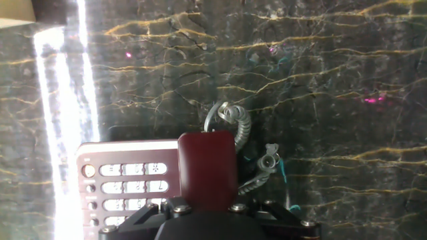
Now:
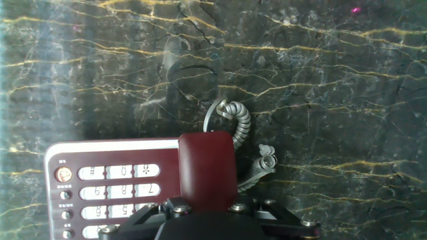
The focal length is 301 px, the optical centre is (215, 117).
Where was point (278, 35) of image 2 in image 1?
[267, 30]
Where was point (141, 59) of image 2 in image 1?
[146, 73]
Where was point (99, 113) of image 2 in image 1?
[119, 125]
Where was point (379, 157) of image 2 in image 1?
[407, 141]
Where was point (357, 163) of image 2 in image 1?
[381, 150]
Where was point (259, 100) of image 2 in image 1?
[259, 96]
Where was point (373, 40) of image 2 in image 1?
[375, 16]
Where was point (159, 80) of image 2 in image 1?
[163, 90]
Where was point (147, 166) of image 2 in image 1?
[156, 164]
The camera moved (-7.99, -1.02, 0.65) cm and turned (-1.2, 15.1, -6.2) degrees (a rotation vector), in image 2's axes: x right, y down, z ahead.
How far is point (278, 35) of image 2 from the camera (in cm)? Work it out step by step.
Same point in image 1: (267, 30)
Lens distortion: small
Corrected for the turn = (267, 30) rotated by (1.2, -15.1, 6.2) degrees = (197, 26)
Shift in x = 197 − 278 = -81 px
Pixels from centre = 197 − 215 = -18 px
Depth = (focal length × move right − pixels from centre × move ahead) ÷ shift = (301 × (-7.99) − (-18) × 0.65) ÷ (-81) = (-2404.99 − (-11.7)) ÷ (-81) = -2393.29 ÷ (-81) = 29.5 cm
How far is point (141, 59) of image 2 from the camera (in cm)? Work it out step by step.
Same point in image 1: (146, 73)
Lens distortion: small
Corrected for the turn = (146, 73) rotated by (1.2, -15.1, 6.2) degrees = (61, 49)
Shift in x = 61 − 141 = -80 px
Pixels from centre = 61 − 215 = -154 px
Depth = (focal length × move right − pixels from centre × move ahead) ÷ shift = (301 × (-7.99) − (-154) × 0.65) ÷ (-80) = (-2404.99 − (-100.1)) ÷ (-80) = -2304.89 ÷ (-80) = 28.8 cm
